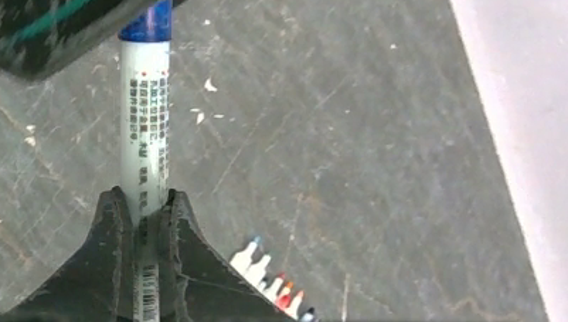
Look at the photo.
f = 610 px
The camera is separated from the surface at (34, 12) by 4.5 inches.
The nearer to the camera, of the surface at (12, 197) and the surface at (190, 224), is the surface at (190, 224).
The surface at (210, 46) is at a depth of 17.2 inches.
Between the surface at (21, 4) and the surface at (479, 169), the one that lies farther from the camera is the surface at (479, 169).
